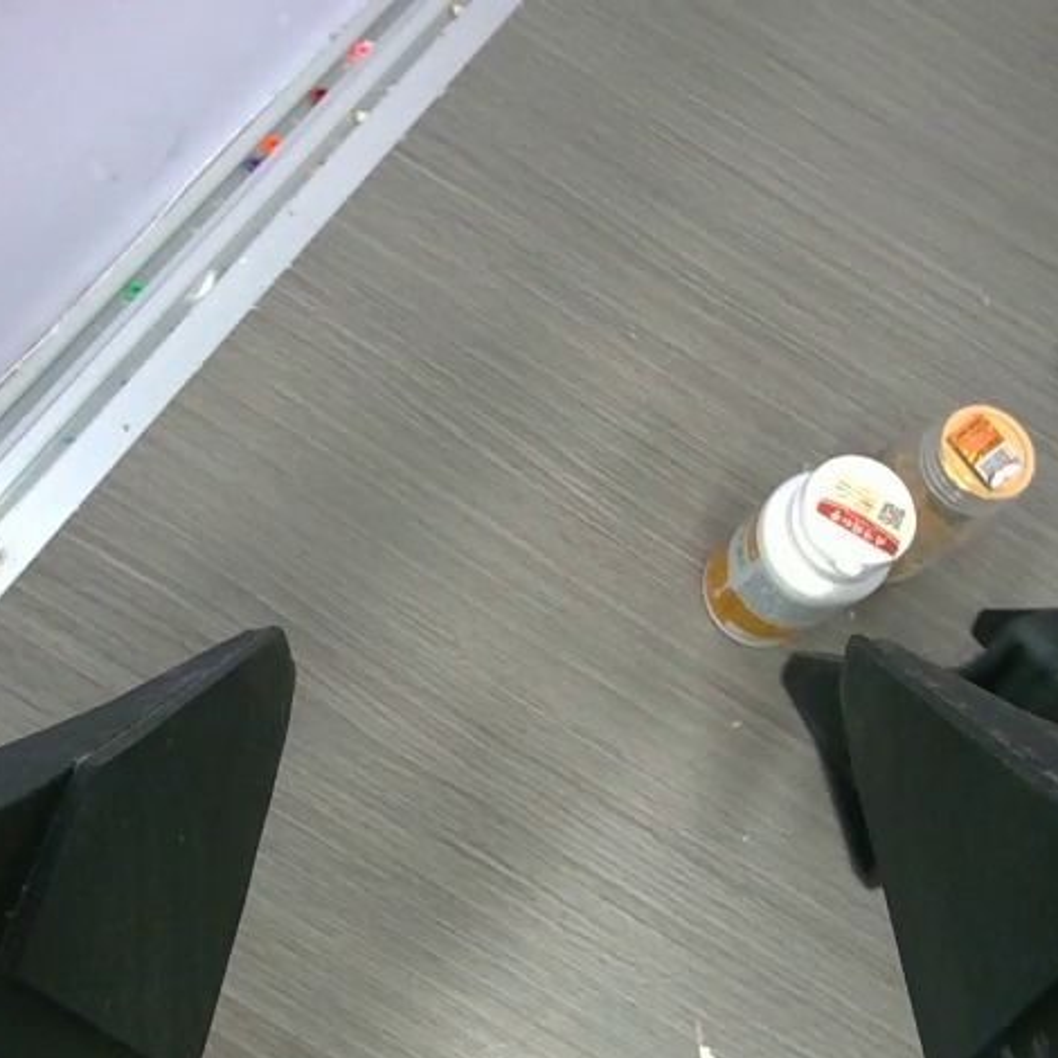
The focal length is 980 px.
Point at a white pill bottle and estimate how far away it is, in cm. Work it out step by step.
Position in the image: (802, 563)
Opposite edges: (764, 507), (856, 599)
Span in pixels = sqrt((856 - 764)^2 + (599 - 507)^2) = 130 px
True span: about 4.5 cm
Distance = focal length * true span / span in pixels = 980 * 4.5 / 130 = 33.9 cm
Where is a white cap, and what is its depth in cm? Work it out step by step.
Position in the image: (856, 512)
Opposite edges: (809, 475), (894, 559)
Span in pixels = sqrt((894 - 809)^2 + (559 - 475)^2) = 120 px
True span: about 3.9 cm
Distance = focal length * true span / span in pixels = 980 * 3.9 / 120 = 31.9 cm
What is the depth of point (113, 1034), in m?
0.094
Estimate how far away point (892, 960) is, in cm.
38.3
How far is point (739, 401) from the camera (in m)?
0.447
